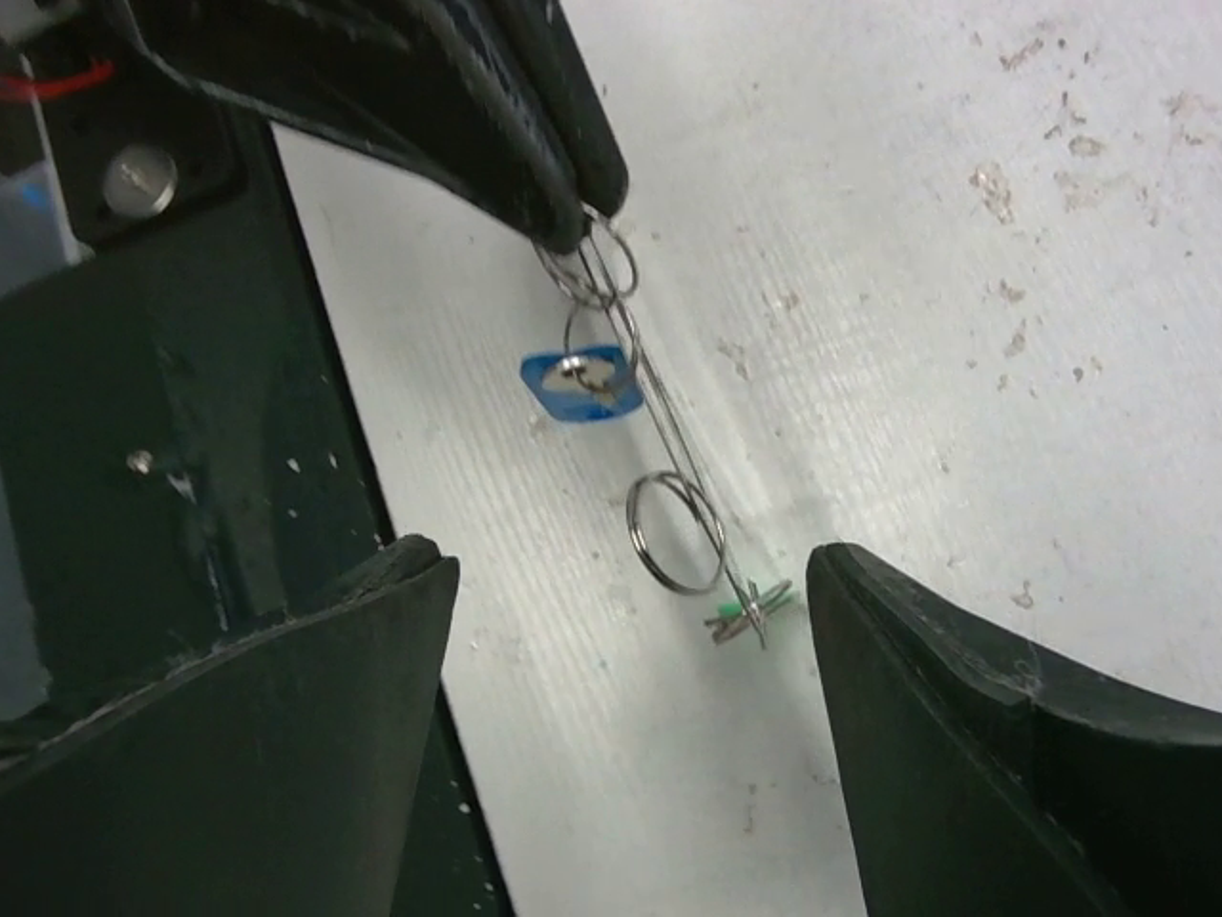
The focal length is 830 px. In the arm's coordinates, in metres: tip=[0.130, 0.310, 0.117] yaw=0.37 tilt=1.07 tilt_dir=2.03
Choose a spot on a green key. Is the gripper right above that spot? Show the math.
Green key: pixel (734, 616)
Where the gripper would land: (692, 584)
Offset right in the image ≈ 0.013 m
Offset up in the image ≈ -0.010 m
Image right, in the arm's axes = (cos(yaw), sin(yaw)) = (cos(0.37), sin(0.37)) = (0.932, 0.362)
Image up, in the arm's axes = (-sin(yaw), cos(yaw)) = (-0.362, 0.932)
Move = offset right * image right + offset up * image up = 0.013 * (0.932, 0.362) + (-0.010) * (-0.362, 0.932) = (0.016, -0.005) m
Target = tip + move = (0.130, 0.310) + (0.016, -0.005) = (0.146, 0.305) m
Distance to move = sqrt(0.016^2 + (-0.005)^2) = 0.017 m
Lined up (within 0.02 m)? 0.017 < 0.02, so yes
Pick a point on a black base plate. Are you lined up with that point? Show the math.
Black base plate: pixel (126, 478)
Where the gripper would land: (692, 584)
Offset right in the image ≈ -0.203 m
Offset up in the image ≈ 0.038 m
Image right, in the arm's axes = (cos(yaw), sin(yaw)) = (cos(0.37), sin(0.37)) = (0.932, 0.362)
Image up, in the arm's axes = (-sin(yaw), cos(yaw)) = (-0.362, 0.932)
Move = offset right * image right + offset up * image up = -0.203 * (0.932, 0.362) + 0.038 * (-0.362, 0.932) = (-0.203, -0.038) m
Target = tip + move = (0.130, 0.310) + (-0.203, -0.038) = (-0.073, 0.272) m
Distance to move = sqrt((-0.203)^2 + (-0.038)^2) = 0.207 m
Lined up (within 0.02 m)? 0.207 >= 0.02, so no
